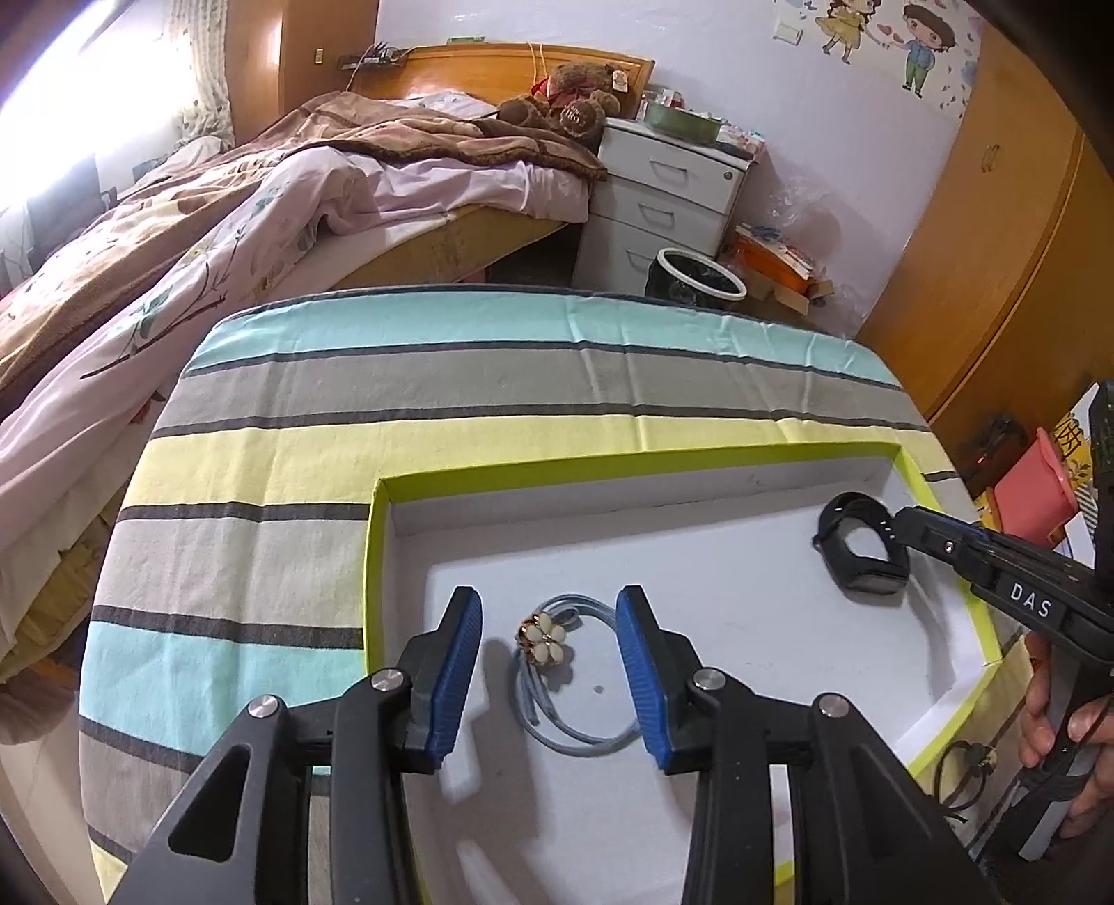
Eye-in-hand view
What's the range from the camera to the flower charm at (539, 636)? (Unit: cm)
about 12.5 cm
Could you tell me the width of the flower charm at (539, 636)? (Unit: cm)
about 1.5 cm
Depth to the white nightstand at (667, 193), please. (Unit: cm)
about 91.4 cm
